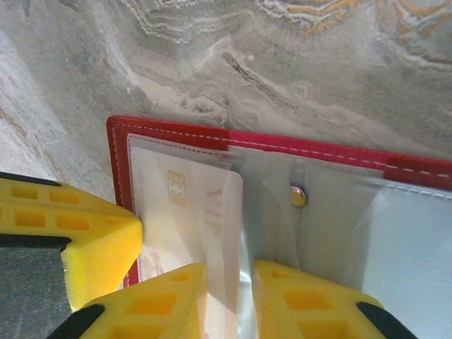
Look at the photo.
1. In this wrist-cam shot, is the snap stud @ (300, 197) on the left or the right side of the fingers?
right
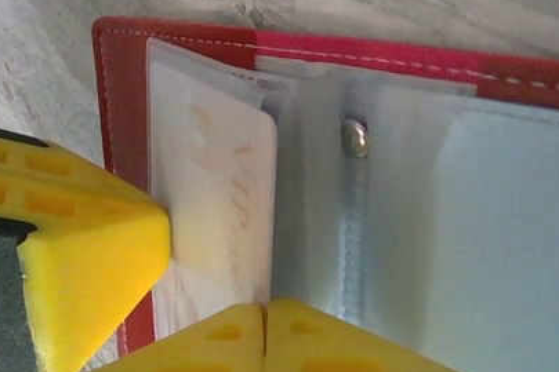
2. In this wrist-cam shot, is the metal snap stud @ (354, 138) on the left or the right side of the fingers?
right
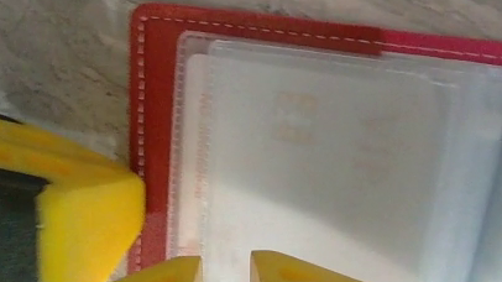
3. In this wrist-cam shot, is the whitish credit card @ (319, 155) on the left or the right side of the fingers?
right
